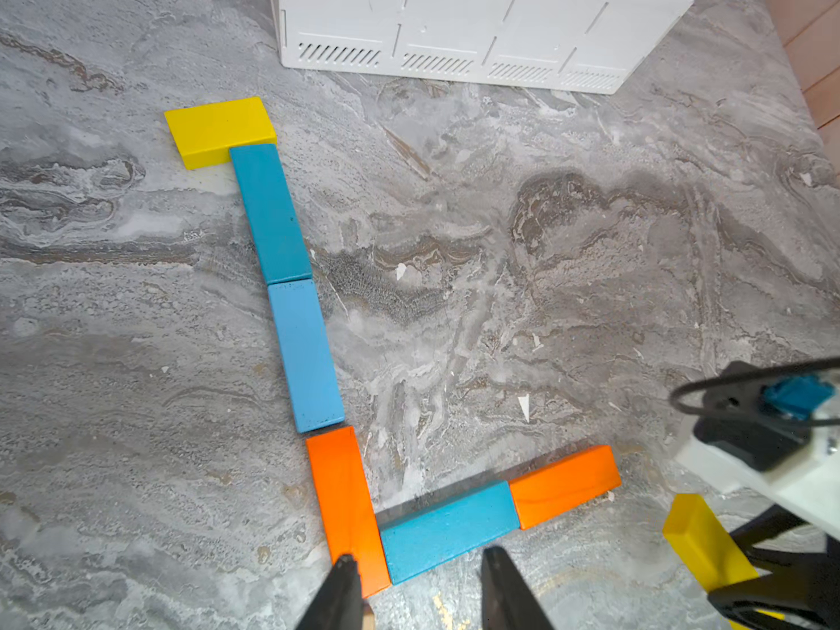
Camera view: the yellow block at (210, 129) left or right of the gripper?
left

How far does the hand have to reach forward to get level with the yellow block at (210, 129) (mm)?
about 210 mm

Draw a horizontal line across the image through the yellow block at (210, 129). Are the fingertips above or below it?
below

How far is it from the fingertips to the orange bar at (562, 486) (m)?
about 0.197 m

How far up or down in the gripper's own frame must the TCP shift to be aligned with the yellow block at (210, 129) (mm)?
95 mm up

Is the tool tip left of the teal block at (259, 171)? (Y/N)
N

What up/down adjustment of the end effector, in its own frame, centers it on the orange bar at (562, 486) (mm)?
110 mm down

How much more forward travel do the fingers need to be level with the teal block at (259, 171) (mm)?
about 204 mm

